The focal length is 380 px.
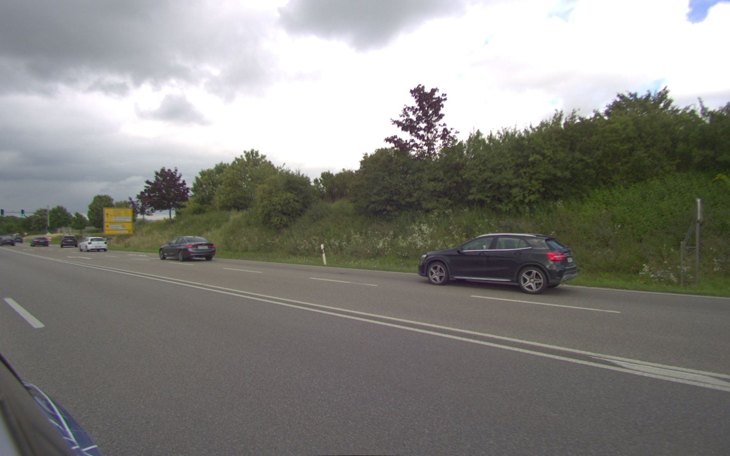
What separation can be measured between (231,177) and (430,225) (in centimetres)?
3288

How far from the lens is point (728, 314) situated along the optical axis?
700 centimetres

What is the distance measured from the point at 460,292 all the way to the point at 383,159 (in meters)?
14.5

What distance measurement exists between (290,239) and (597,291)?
20069 millimetres

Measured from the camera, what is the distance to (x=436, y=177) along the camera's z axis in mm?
21332

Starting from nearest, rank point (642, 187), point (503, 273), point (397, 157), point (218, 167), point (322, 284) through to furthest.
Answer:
point (503, 273) → point (322, 284) → point (642, 187) → point (397, 157) → point (218, 167)

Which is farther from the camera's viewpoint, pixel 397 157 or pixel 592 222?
pixel 397 157

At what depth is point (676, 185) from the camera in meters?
15.1

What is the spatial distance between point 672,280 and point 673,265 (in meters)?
1.23

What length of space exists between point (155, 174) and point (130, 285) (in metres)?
45.4

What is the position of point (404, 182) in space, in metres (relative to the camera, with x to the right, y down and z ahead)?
(2.64, -2.48, 22.14)

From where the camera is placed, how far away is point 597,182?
59.2 feet

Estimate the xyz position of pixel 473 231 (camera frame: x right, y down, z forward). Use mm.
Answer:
(5535, 236, 18372)

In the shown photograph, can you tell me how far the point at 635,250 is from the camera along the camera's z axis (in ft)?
44.1

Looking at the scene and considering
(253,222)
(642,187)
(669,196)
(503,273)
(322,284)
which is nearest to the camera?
(503,273)

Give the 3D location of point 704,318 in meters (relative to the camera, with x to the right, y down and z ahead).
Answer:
(6.09, 1.58, 6.70)

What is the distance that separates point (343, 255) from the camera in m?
21.9

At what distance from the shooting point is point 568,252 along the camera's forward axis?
9145 millimetres

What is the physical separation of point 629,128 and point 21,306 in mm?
20541

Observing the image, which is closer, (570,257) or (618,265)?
(570,257)

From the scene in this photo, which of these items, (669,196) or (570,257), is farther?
(669,196)

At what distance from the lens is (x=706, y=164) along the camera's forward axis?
15594 mm

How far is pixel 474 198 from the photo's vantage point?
1897 centimetres
